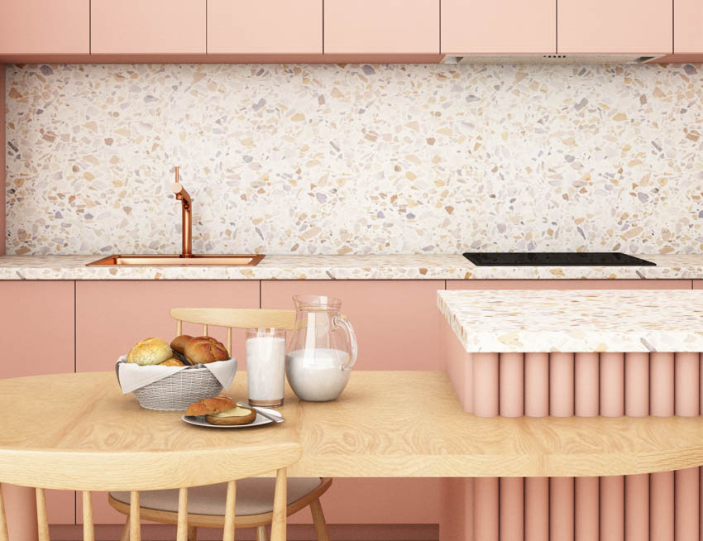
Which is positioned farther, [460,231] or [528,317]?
[460,231]

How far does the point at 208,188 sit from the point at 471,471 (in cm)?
254

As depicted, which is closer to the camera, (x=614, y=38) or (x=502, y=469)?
(x=502, y=469)

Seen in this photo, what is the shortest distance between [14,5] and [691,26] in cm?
261

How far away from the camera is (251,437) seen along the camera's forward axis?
48.3 inches

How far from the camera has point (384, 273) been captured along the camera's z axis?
9.20 feet

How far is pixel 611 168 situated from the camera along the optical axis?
11.4ft

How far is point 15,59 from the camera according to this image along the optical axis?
127 inches

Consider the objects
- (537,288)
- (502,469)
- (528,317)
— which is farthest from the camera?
(537,288)

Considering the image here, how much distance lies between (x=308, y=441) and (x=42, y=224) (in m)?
2.62

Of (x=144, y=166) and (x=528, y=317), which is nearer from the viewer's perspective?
(x=528, y=317)

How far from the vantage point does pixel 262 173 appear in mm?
3463

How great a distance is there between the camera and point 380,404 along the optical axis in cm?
143

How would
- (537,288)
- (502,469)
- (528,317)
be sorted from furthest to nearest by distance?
(537,288) → (528,317) → (502,469)

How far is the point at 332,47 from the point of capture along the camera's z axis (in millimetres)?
3082

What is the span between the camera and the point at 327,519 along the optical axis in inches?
109

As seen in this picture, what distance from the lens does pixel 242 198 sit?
3.47 meters

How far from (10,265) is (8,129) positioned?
87cm

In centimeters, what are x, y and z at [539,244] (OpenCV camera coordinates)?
(83, -11, 350)

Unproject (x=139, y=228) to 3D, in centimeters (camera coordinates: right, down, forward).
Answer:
(-92, -18, 346)

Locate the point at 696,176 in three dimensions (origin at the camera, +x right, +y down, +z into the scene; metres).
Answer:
(1.51, -0.41, 3.48)

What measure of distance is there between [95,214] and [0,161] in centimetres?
44

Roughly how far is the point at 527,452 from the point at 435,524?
1.78 meters
